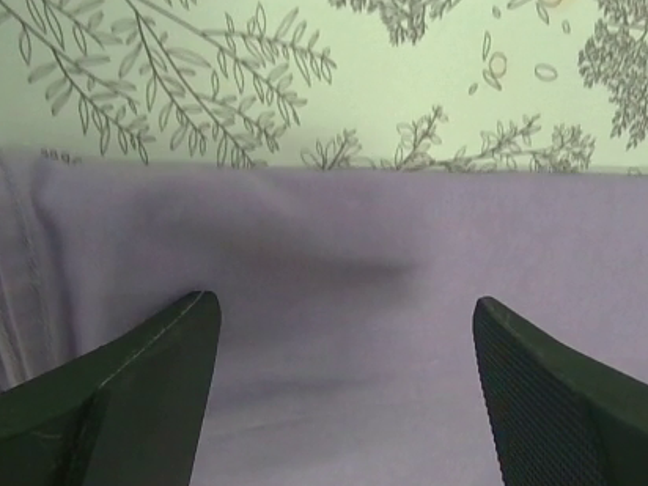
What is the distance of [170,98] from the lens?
14.4 centimetres

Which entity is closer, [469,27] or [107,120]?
[107,120]

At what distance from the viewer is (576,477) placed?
0.081 metres

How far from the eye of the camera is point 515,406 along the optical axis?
0.111 metres

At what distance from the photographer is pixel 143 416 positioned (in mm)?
101

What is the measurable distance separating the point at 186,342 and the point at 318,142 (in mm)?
62

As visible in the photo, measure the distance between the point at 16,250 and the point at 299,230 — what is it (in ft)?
0.212

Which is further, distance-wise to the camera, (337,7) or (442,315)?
(442,315)

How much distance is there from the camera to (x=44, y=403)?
3.31 inches

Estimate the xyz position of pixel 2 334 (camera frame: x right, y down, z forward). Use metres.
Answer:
(-0.071, 0.020, 0.138)

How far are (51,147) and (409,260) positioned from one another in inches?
3.73

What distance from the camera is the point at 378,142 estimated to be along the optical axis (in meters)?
0.164

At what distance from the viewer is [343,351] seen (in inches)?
6.88

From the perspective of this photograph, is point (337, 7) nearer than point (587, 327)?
Yes

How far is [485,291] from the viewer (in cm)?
18.5

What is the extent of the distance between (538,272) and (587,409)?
0.115 meters

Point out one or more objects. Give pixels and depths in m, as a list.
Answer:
- lavender t-shirt (485, 279): 0.184 m

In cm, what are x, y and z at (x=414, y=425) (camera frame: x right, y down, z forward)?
(2.8, 5.6, 18.9)
